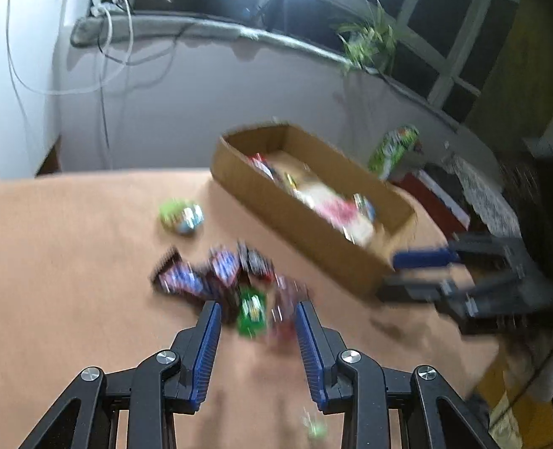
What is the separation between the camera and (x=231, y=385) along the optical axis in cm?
16.9

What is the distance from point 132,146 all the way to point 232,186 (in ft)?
1.667

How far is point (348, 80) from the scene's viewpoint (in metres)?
0.706

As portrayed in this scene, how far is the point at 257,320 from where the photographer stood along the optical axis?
21.5 centimetres

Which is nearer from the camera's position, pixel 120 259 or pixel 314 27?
pixel 120 259

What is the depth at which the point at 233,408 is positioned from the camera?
0.511ft

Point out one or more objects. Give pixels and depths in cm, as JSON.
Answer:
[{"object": "cardboard box", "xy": [263, 208], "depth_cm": 30.4}, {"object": "green carton", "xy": [394, 153], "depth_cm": 89.8}, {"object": "small green-and-blue jelly cup", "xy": [181, 214], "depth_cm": 25.2}, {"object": "plant", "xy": [369, 42], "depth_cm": 57.9}]

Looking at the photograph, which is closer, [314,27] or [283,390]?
[283,390]

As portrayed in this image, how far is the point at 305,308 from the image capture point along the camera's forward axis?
0.108 m

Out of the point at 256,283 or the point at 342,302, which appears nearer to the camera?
the point at 256,283

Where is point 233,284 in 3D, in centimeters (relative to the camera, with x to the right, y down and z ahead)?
(-3.4, 4.8, 20.0)

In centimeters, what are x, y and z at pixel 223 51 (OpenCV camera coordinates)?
(-12.5, -44.3, 54.1)

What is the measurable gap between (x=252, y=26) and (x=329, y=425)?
0.906m

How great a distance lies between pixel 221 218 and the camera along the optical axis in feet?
0.959

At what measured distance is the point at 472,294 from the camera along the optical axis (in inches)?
4.57

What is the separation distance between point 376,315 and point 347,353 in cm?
22.0

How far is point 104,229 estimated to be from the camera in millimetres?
225

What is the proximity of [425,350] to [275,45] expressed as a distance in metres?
0.725
